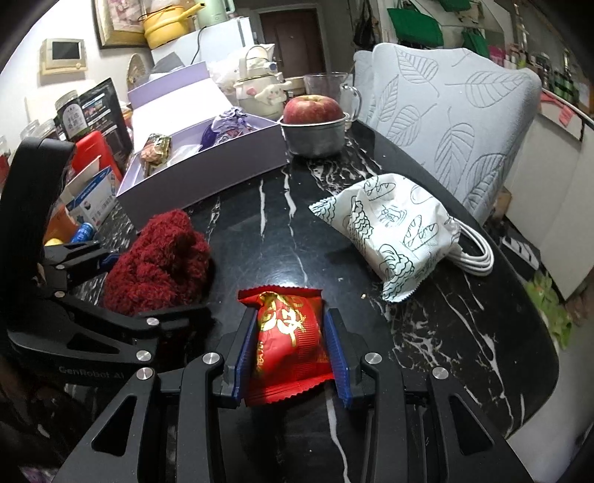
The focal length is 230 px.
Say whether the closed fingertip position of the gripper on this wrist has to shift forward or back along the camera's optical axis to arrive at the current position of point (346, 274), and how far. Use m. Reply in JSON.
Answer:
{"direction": "forward", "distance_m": 0.029}

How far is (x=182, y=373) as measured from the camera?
0.219 feet

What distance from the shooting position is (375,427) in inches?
1.83

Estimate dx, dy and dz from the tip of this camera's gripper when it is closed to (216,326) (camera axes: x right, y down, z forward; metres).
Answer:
(-0.052, 0.013, 0.015)

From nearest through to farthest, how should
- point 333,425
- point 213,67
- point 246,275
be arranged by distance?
point 333,425, point 246,275, point 213,67

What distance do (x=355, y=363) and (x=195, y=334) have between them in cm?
11.2

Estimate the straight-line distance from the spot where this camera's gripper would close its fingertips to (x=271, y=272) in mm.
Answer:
49

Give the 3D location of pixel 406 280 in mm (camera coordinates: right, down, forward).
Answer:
(63, 15, 114)

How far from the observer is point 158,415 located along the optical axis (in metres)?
0.053

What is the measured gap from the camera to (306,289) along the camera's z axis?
12.5 cm

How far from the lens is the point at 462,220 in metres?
0.177

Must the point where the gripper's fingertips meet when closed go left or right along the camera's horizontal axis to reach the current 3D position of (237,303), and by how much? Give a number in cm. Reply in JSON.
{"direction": "left", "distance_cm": 4.0}

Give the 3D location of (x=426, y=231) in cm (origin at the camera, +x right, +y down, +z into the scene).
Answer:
(8.1, -1.3, 12.0)

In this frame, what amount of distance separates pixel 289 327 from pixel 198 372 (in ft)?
0.140

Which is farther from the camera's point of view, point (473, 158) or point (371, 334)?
point (473, 158)

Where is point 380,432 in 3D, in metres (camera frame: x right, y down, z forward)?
(0.024, 0.048, 0.044)

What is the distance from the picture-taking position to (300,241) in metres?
0.187

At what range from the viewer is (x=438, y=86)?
11.19 inches

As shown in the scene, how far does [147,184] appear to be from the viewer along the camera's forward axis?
21.5 cm

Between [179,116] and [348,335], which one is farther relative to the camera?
[179,116]

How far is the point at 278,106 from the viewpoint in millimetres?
412

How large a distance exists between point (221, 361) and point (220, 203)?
20.6 cm

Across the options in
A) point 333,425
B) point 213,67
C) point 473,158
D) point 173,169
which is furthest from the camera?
point 213,67

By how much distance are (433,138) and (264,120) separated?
29.9cm

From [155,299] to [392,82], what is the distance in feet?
1.934

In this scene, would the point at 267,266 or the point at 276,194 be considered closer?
the point at 267,266

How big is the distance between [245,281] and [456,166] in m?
0.362
